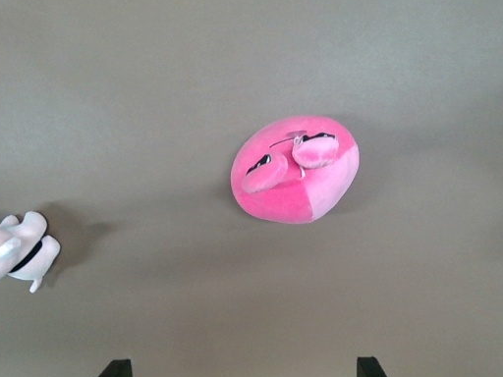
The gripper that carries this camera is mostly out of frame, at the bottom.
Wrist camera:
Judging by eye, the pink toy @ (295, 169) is 46.6 centimeters from the camera.
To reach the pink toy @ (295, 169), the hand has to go right.
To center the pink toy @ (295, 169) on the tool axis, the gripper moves 4.4 centimeters right and 9.3 centimeters up.
